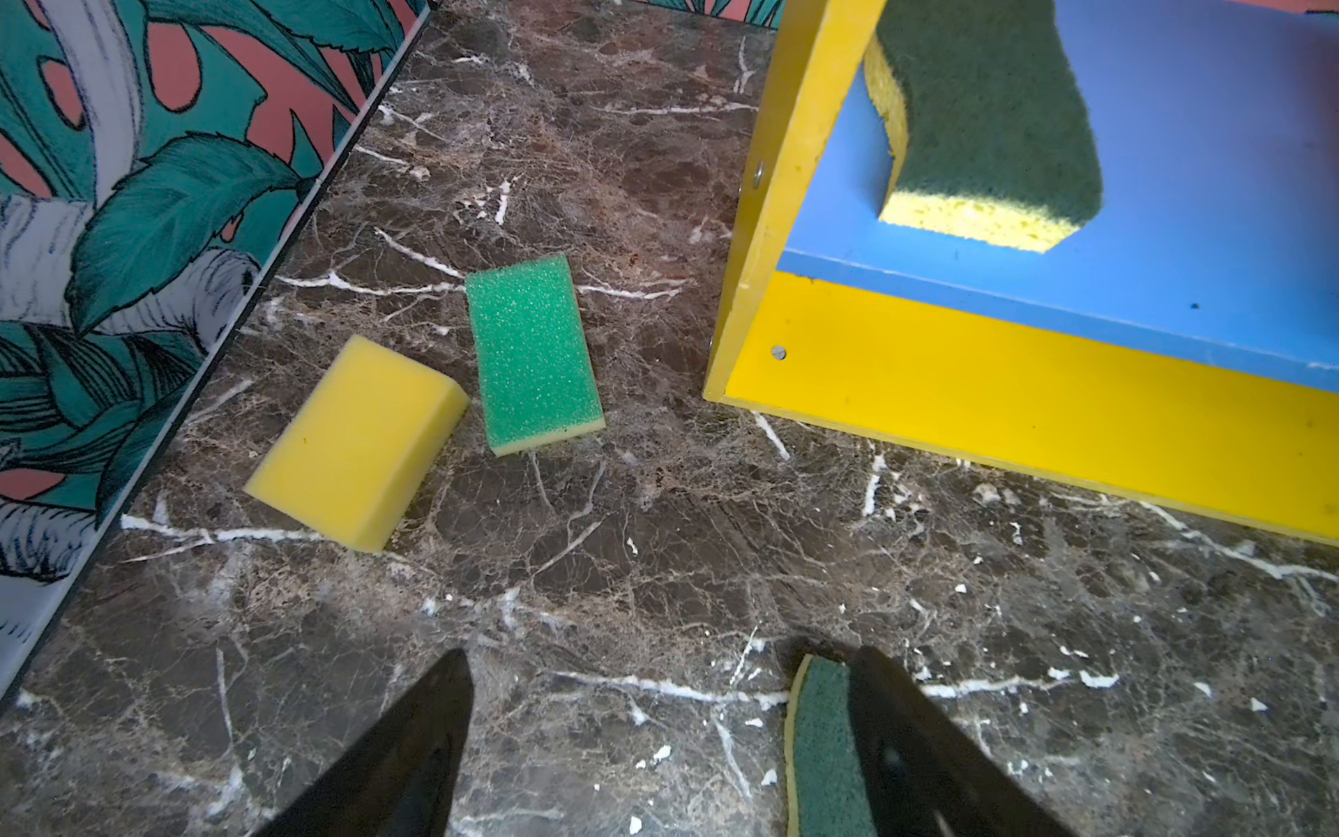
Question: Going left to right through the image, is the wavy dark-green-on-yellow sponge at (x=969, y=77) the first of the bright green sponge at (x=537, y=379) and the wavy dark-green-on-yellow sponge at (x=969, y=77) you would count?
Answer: no

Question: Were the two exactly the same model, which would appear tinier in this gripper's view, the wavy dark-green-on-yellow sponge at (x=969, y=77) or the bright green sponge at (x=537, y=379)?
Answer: the bright green sponge

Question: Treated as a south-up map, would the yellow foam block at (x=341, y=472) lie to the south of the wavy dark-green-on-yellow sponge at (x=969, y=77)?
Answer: no

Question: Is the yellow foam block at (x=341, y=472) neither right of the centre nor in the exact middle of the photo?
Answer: yes

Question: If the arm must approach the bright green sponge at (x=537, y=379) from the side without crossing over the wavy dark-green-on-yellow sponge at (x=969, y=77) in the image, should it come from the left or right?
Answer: left

